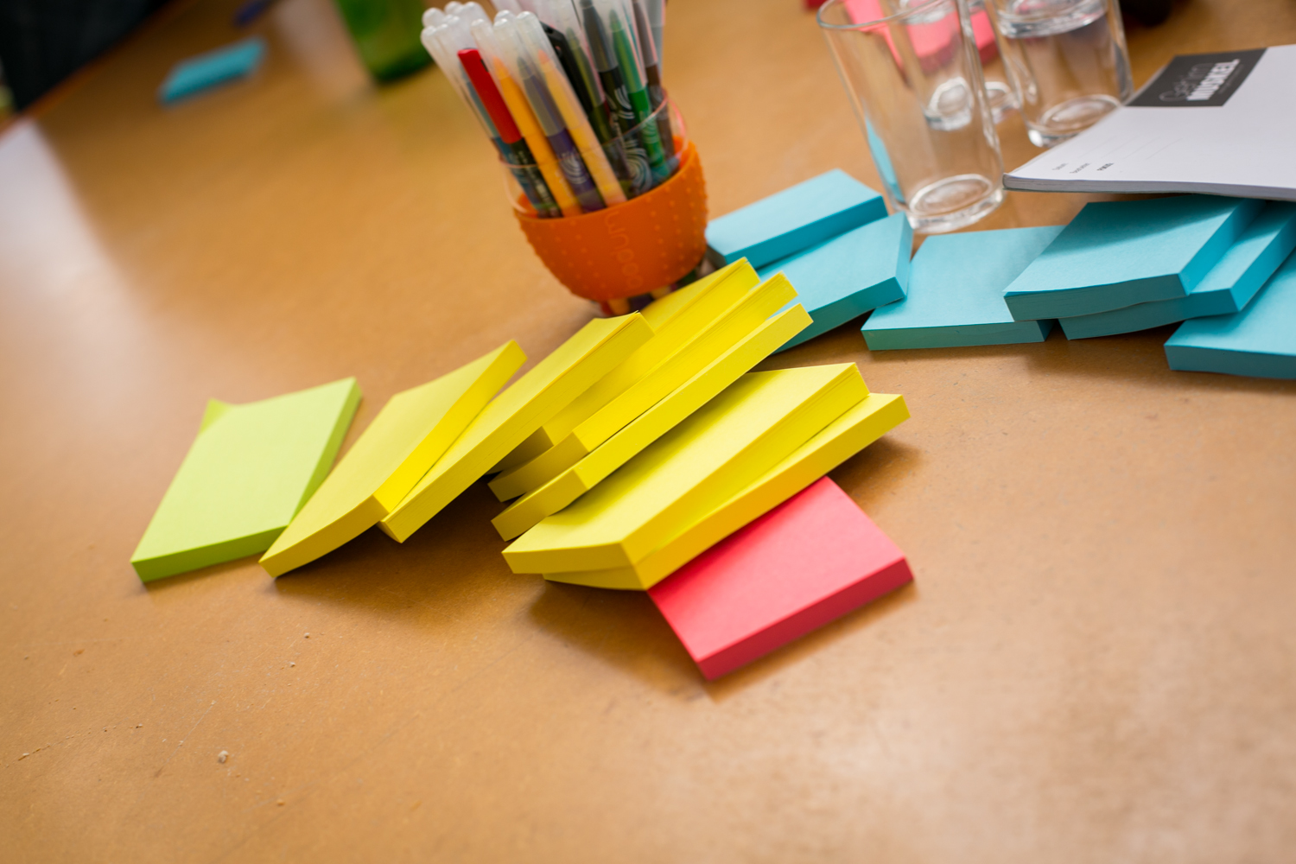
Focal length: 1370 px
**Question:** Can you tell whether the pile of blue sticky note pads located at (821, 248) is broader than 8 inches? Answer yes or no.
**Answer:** No

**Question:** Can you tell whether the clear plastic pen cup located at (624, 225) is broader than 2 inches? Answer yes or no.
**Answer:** Yes

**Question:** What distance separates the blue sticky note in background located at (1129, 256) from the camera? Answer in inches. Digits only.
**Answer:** 19.3

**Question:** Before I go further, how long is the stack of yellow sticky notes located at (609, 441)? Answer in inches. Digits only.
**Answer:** 9.6

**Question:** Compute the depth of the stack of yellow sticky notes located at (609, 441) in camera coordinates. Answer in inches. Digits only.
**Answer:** 19.4

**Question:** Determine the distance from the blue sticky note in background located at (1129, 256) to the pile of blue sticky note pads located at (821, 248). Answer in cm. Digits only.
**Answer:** 14.9

